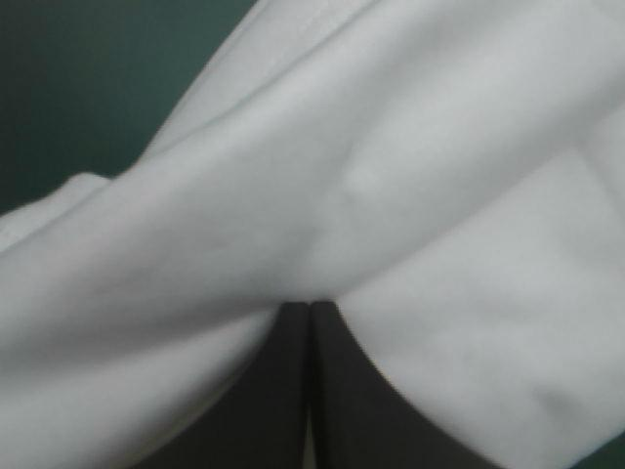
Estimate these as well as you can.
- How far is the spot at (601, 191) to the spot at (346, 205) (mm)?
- I get 76 mm.
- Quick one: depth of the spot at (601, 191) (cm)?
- It's about 13.9 cm away.
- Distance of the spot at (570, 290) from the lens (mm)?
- Close to 137 mm.
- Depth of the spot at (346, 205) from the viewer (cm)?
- That's 12.0 cm.
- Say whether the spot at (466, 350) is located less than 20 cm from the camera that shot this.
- Yes
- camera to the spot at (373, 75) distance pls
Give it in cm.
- Depth: 11.6 cm.
